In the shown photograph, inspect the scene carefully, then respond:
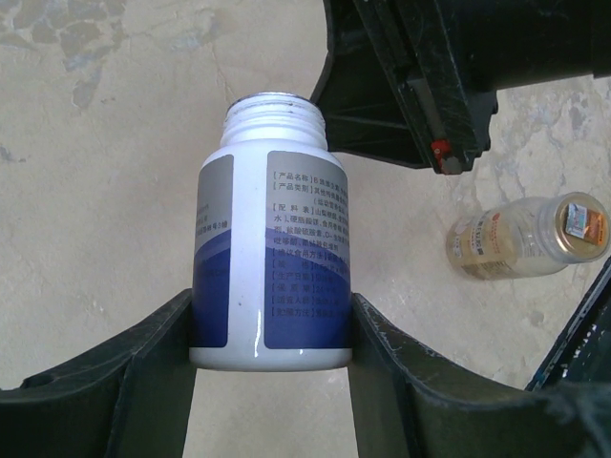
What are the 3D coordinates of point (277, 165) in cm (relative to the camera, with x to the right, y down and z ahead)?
(-0.8, -1.8, 11.8)

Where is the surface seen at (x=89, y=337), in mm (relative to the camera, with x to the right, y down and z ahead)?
(-131, 66, 244)

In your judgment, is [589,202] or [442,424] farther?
[589,202]

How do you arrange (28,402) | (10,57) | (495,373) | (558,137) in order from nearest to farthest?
(28,402) < (10,57) < (495,373) < (558,137)

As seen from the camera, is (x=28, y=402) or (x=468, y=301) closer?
(x=28, y=402)

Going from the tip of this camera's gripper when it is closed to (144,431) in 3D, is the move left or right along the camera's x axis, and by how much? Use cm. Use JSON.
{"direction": "left", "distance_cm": 2.2}

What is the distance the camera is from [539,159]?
1.151 feet

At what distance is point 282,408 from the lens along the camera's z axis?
0.866 ft

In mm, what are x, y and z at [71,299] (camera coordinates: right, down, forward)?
(-143, 43, 245)

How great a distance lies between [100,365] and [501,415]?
71mm

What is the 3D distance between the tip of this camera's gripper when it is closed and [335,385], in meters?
0.153

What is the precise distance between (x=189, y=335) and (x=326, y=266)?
0.148 ft

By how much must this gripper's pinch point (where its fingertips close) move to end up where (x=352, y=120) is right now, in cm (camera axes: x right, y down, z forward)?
(3.3, -7.5, 4.4)

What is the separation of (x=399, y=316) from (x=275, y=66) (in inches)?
8.06

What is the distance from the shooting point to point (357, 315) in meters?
0.120

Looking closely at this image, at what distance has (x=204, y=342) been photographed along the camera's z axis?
0.365 feet

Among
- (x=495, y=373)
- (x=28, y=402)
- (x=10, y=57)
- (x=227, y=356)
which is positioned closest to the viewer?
(x=28, y=402)

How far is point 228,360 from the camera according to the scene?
0.106m

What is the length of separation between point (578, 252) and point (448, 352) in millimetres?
115

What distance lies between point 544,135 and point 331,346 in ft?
1.097

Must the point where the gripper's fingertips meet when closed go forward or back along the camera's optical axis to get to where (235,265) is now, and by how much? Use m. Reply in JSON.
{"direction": "back", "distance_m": 0.036}

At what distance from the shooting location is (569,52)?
119 mm

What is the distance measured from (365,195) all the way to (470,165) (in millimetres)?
149

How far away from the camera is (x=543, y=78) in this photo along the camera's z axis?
0.130m

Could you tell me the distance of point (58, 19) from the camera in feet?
0.900

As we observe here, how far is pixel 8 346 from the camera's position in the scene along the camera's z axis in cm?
23.2
